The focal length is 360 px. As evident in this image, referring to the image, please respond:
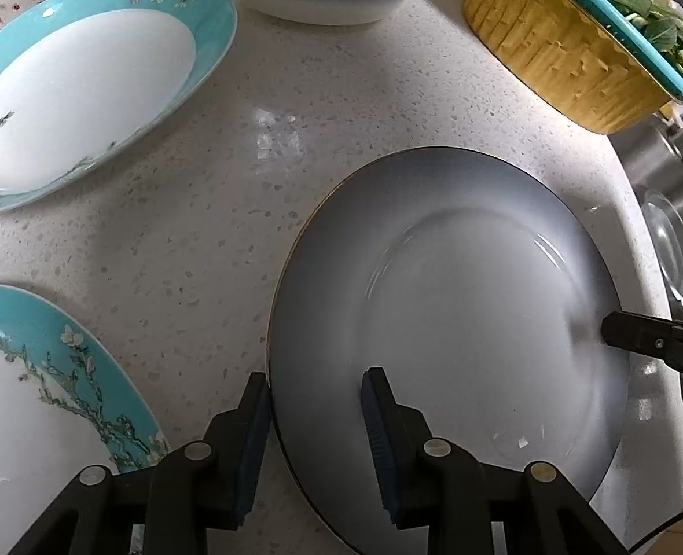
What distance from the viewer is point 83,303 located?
4.79 inches

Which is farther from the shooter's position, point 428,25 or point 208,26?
point 428,25

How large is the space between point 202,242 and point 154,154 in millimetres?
56

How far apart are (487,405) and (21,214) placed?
9.57 inches

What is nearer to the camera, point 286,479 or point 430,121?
point 286,479

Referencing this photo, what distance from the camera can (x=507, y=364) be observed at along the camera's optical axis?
15.5cm

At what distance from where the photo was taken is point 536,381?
15.7cm

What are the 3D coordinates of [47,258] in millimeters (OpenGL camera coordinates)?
(-132, 10, -122)

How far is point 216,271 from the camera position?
0.14 metres

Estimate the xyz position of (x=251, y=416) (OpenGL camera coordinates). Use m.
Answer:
(-0.024, -0.038, -0.090)

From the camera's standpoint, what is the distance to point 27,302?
0.335 feet

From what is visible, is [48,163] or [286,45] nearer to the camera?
[48,163]

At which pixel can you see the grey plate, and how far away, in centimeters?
(444,314), 15.2 centimeters

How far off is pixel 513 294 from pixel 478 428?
6.8 cm

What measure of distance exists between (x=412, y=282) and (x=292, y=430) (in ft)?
0.26

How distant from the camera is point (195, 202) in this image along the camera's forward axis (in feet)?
0.48

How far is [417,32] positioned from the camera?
247 mm

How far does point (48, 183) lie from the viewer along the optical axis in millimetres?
124
